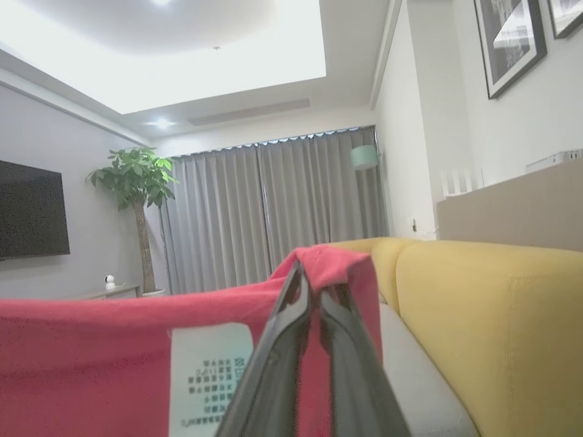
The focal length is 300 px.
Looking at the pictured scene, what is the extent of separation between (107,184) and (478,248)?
3.591 metres

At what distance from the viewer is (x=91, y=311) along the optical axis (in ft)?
0.389

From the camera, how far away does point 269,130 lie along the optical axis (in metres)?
4.015

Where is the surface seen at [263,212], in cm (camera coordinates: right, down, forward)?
(-36.9, -7.1, 402.0)

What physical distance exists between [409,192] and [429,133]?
0.656 metres

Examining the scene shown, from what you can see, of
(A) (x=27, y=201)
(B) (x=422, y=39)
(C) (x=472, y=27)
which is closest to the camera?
(C) (x=472, y=27)

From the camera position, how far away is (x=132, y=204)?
3.646 metres

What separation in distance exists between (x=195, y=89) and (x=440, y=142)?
2.641 metres

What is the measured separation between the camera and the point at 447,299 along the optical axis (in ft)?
2.586

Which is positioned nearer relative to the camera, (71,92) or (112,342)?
(112,342)

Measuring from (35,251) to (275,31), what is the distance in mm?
2629

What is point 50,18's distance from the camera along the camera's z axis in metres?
2.337

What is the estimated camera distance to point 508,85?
53.03 inches

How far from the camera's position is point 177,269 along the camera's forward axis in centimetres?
419.8

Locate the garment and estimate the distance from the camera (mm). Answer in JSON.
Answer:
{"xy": [44, 359], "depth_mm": 115}

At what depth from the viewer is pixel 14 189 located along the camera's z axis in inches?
94.71

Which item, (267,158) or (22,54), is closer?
(22,54)

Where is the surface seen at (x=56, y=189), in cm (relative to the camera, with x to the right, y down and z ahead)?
(-206.2, -25.5, 275.6)
